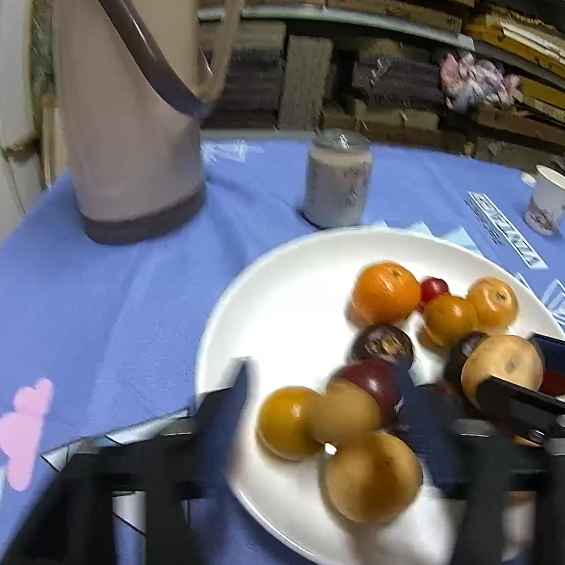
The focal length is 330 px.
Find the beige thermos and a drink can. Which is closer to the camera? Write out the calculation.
Beige thermos: pixel (134, 81), depth ≈ 19.0 cm
Drink can: pixel (337, 179), depth ≈ 29.0 cm
Compare the depths: 19.0 < 29.0
Closer: beige thermos
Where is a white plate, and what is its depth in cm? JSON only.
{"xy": [282, 303], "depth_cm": 22.6}
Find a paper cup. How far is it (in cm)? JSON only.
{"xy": [549, 200], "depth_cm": 36.2}
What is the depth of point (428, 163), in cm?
51.1
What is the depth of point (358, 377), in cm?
15.4
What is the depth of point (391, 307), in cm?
20.6
